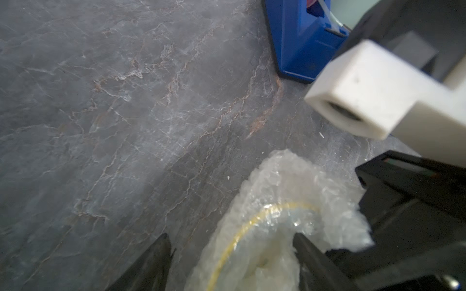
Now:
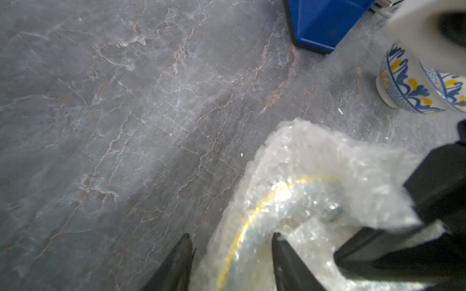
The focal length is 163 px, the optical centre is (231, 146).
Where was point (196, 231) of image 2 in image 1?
[183, 253]
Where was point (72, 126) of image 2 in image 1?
[69, 153]
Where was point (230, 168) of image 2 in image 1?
[217, 191]
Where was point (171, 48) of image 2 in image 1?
[165, 80]
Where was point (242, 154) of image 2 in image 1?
[228, 177]
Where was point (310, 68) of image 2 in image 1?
[293, 96]
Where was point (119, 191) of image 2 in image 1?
[110, 214]
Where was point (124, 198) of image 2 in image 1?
[115, 221]
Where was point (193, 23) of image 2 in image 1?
[186, 58]
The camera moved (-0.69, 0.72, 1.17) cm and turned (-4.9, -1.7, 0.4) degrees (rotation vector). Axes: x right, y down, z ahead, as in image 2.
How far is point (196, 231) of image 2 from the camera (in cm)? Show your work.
In image 1: (183, 253)
Lens distortion: small, but non-square pixels can throw off triangulation
Estimated depth ≈ 10.9 cm
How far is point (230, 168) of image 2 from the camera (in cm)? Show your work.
In image 1: (217, 191)
Lens distortion: small
Corrected for the turn = (217, 191) rotated by (4.9, 1.7, -0.4) degrees = (222, 176)
Shift in x = 222 - 230 = -8 px, too small to triangulate
Estimated depth ≈ 12.9 cm
